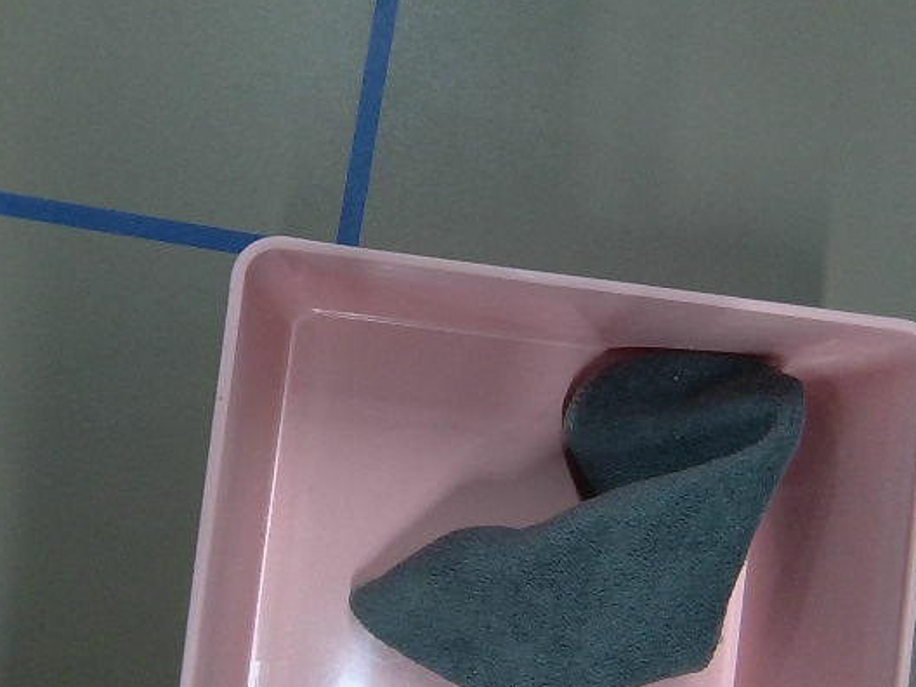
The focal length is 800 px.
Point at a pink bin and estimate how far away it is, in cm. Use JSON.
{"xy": [394, 384], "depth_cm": 36.2}
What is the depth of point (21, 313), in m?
0.35
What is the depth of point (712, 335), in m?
0.32
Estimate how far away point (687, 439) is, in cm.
33.7
